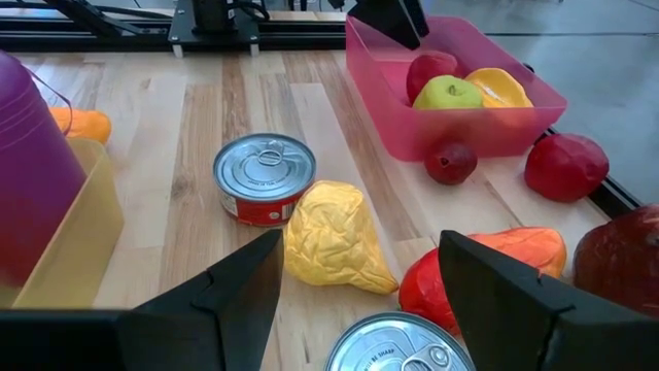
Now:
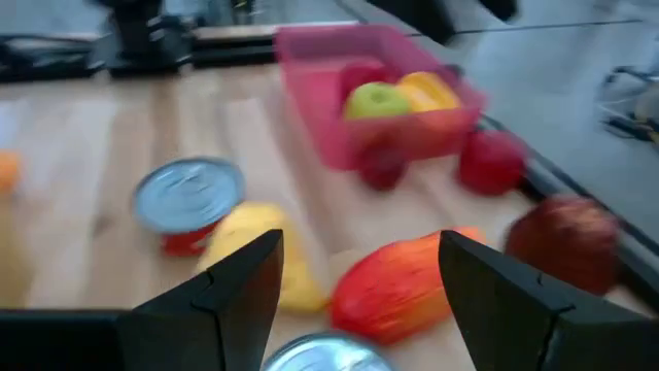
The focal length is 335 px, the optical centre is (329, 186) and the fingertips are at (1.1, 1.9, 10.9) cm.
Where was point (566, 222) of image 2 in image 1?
out of view
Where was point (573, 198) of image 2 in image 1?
out of view
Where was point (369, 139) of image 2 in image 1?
[439, 131]
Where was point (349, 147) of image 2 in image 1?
[419, 138]
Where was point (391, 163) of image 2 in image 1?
[461, 158]
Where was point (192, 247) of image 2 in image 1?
[269, 217]
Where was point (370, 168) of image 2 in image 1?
[438, 161]
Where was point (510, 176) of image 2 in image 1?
[588, 183]
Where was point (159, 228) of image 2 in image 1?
[235, 196]
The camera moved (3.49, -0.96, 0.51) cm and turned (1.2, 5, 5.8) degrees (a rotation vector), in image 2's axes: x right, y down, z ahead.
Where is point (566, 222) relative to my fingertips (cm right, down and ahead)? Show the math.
Same point in image 1: out of view, so can't triangulate
Depth ≈ 21.6 cm
Right of the camera ≈ 15.5 cm
Down from the camera ≈ 2.3 cm
Offset = (right, down, depth) - fingertips = (15.5, 2.3, 21.6) - (1.1, 1.9, 10.9) = (14.4, 0.4, 10.7) cm
Is that point where the fingertips would close? no
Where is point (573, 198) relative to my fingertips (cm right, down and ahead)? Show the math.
Same point in image 1: out of view, so can't triangulate
Depth ≈ 23.4 cm
Right of the camera ≈ 17.2 cm
Down from the camera ≈ 0.8 cm
Offset = (right, down, depth) - fingertips = (17.2, 0.8, 23.4) - (1.1, 1.9, 10.9) = (16.1, -1.1, 12.5) cm
Is that point where the fingertips would close? no
